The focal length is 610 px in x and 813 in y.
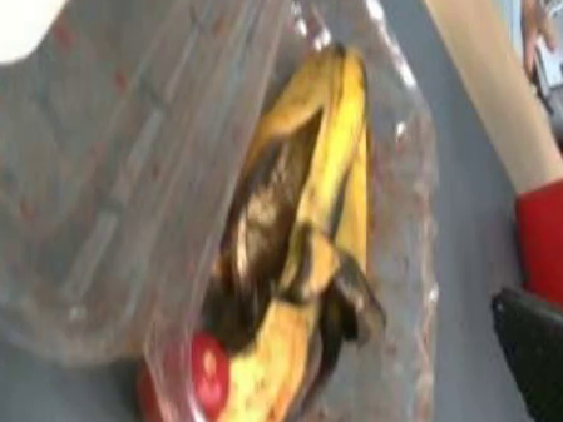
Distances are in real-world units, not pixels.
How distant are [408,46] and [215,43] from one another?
0.690 ft

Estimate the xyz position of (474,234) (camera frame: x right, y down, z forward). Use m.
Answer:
(0.118, 0.012, 0.403)

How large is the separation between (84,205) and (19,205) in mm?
19

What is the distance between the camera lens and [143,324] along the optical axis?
14.4cm

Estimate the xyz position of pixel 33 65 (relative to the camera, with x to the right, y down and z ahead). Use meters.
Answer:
(-0.062, -0.027, 0.147)

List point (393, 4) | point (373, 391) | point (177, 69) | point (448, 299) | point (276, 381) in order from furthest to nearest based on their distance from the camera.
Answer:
point (393, 4) → point (448, 299) → point (373, 391) → point (177, 69) → point (276, 381)

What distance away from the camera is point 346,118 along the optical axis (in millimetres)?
226

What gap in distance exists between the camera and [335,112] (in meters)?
0.224

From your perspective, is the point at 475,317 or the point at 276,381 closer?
the point at 276,381

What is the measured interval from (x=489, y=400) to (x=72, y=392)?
27.4cm

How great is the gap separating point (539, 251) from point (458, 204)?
109 mm

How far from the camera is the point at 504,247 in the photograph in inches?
17.81

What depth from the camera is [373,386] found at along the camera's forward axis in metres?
0.231

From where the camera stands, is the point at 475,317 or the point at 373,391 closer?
the point at 373,391

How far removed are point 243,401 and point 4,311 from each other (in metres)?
0.061

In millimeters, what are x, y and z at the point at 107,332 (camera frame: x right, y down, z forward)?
(-42, 22, 143)

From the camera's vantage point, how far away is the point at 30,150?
0.456ft

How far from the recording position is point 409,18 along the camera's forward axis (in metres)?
0.413

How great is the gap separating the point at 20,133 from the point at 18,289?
3.0 centimetres

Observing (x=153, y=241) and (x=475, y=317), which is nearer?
(x=153, y=241)

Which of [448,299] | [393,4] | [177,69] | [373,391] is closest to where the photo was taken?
[177,69]

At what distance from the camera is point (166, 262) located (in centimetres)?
15.6

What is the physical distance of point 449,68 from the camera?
0.462m
